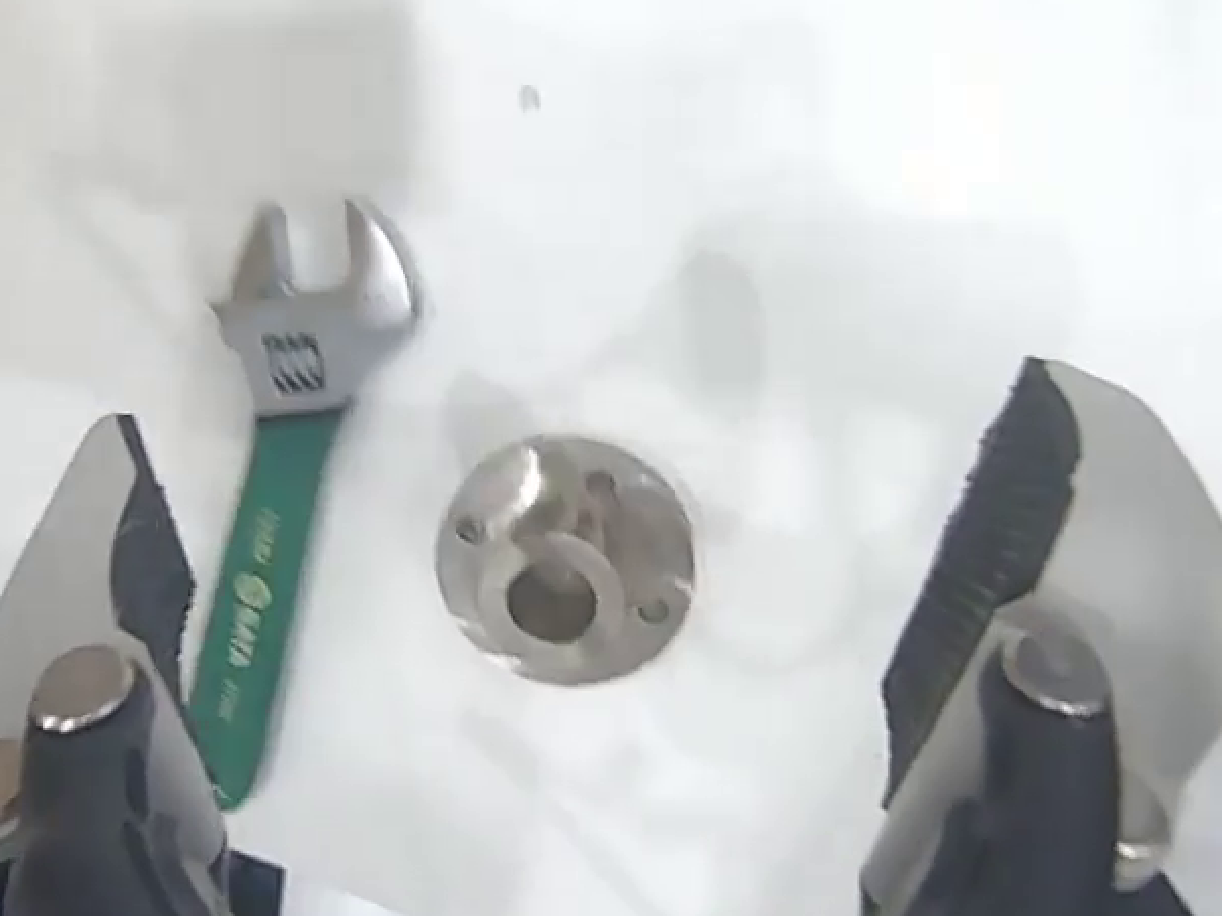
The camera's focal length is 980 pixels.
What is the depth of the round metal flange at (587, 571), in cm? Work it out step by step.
Real size ≈ 5.6 cm
Edge pixels: (459, 486), (677, 631)
Apparent size = √((677 - 459)² + (631 - 486)²) = 262 px
Distance = focal length · real size / apparent size = 980 · 5.6 / 262 = 20.9 cm
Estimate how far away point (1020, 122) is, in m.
0.176
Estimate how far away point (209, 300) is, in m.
0.215
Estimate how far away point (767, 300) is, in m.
0.193
